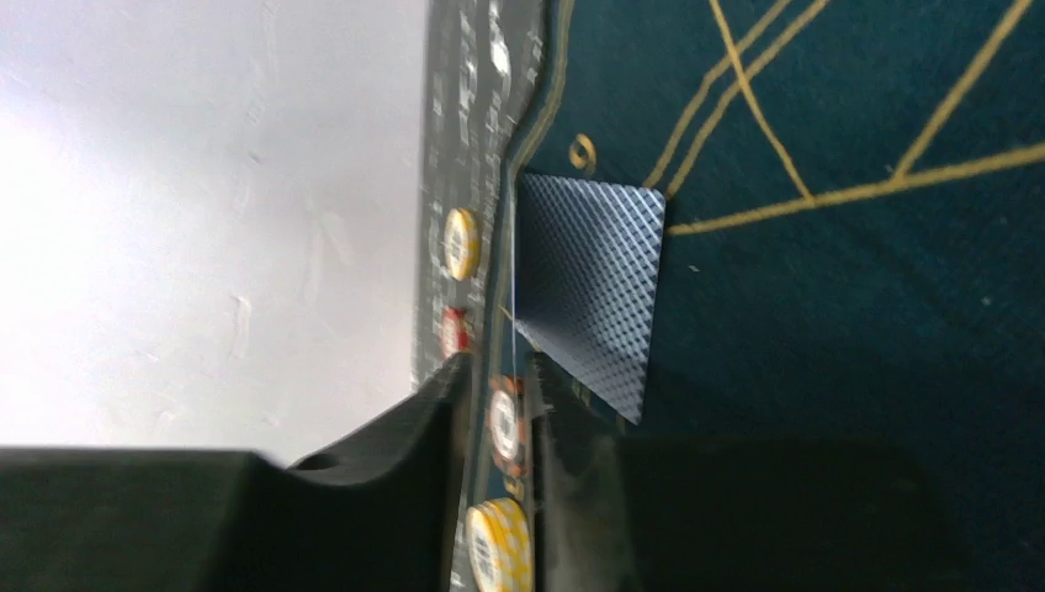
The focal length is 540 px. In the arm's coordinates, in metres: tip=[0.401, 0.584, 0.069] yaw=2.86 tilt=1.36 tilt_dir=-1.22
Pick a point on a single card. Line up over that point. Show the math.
Single card: at (593, 290)
Where the gripper would land: (605, 360)
Gap right in the picture ≈ -0.005 m
Gap up in the picture ≈ 0.021 m
Picture right, in the arm's axes = (cos(yaw), sin(yaw)) = (cos(2.86), sin(2.86)) = (-0.961, 0.278)
Picture up, in the arm's axes = (-sin(yaw), cos(yaw)) = (-0.278, -0.961)
Move = gap right * picture right + gap up * picture up = -0.005 * (-0.961, 0.278) + 0.021 * (-0.278, -0.961) = (-0.001, -0.022) m
New position = tip + move = (0.401, 0.584) + (-0.001, -0.022) = (0.400, 0.562) m
Distance to move = sqrt((-0.001)^2 + (-0.022)^2) = 0.022 m
Lined up already (within 0.02 m)? 0.022 >= 0.02, so no
